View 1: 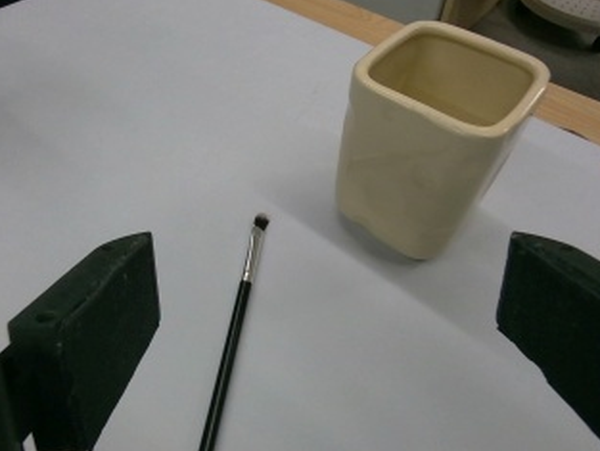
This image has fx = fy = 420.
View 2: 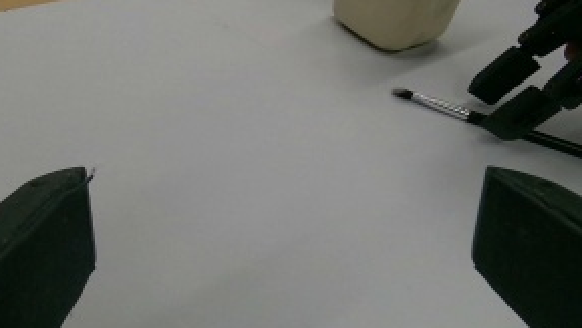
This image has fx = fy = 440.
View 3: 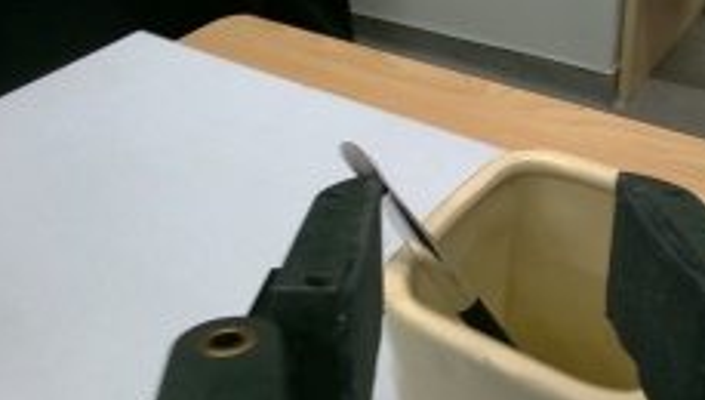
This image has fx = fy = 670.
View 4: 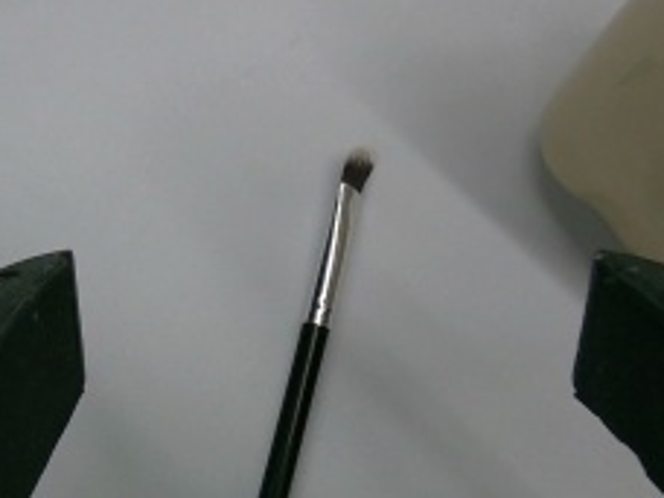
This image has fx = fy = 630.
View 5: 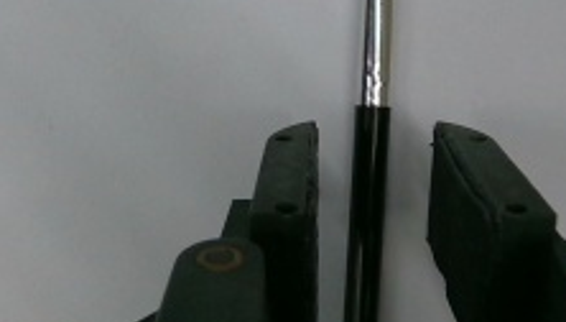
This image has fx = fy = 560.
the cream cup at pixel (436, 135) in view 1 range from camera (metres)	0.188
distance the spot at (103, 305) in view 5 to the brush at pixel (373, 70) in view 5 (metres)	0.076
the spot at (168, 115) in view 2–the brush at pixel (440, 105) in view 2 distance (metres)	0.191
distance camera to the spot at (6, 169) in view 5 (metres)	0.122
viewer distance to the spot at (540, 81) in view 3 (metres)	1.618
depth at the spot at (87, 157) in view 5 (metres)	0.120
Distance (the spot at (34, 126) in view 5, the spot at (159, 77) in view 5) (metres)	0.028
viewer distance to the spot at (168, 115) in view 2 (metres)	0.272
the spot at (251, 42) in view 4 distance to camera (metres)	0.195
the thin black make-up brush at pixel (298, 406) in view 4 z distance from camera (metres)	0.162
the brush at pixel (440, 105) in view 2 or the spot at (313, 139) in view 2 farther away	brush at pixel (440, 105) in view 2
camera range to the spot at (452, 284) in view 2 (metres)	0.221
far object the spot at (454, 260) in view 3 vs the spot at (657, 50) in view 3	spot at (657, 50) in view 3
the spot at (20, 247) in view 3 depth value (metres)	0.386
